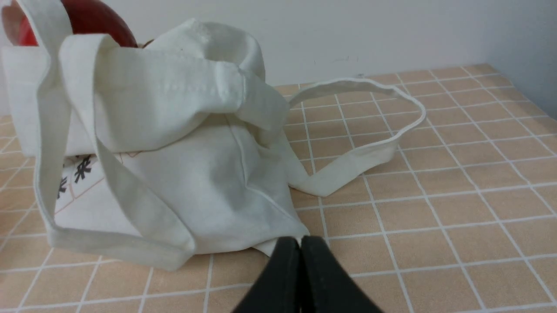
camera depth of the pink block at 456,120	no pink block in view
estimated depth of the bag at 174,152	10 inches
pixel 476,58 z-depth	23 inches
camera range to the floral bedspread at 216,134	not in the image
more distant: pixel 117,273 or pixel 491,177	pixel 491,177
